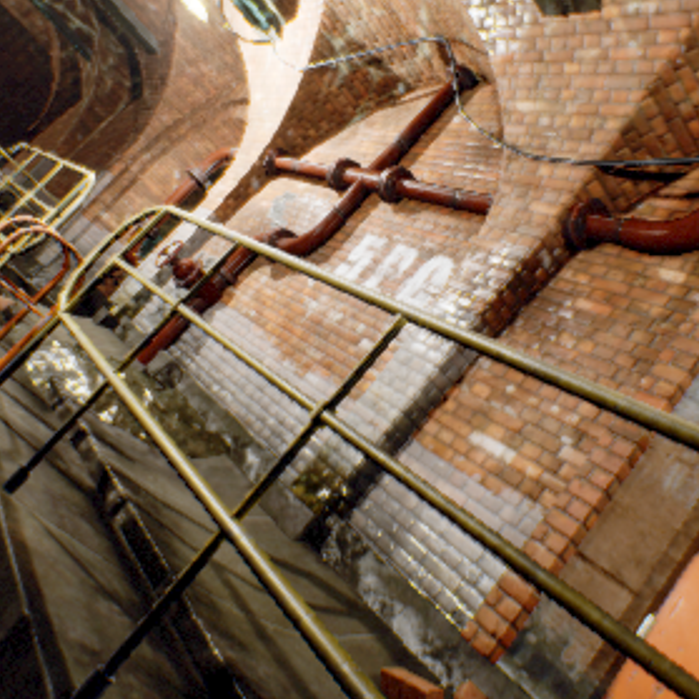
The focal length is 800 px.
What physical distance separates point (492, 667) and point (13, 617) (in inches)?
92.4

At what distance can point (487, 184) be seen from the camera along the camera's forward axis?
262 inches

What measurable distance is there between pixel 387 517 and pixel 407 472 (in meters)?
3.24

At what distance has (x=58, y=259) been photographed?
1293 centimetres

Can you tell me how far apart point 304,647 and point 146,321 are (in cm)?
587

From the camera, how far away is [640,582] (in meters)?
3.78

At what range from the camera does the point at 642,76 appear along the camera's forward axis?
194 inches

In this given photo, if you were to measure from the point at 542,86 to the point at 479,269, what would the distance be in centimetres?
146

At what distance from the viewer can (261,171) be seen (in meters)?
9.52

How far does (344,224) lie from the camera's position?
7.70m

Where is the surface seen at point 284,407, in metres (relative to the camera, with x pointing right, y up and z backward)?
(-0.51, -0.40, -6.45)

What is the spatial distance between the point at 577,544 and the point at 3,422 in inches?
112

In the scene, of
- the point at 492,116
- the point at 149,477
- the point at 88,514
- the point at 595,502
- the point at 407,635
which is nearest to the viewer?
the point at 88,514

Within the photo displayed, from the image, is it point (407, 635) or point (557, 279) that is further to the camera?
point (557, 279)

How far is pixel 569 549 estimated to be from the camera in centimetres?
406

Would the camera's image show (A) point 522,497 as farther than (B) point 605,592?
Yes

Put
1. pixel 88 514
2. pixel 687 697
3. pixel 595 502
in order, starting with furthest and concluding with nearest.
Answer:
pixel 595 502, pixel 88 514, pixel 687 697

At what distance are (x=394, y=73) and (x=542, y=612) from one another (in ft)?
20.7

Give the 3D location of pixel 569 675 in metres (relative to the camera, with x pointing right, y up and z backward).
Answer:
(0.96, -1.38, -3.74)

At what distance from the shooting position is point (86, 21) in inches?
642

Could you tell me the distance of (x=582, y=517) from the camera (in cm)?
406

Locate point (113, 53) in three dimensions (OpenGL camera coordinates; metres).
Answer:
(-5.06, 6.40, -16.48)

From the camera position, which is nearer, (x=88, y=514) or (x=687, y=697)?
(x=687, y=697)
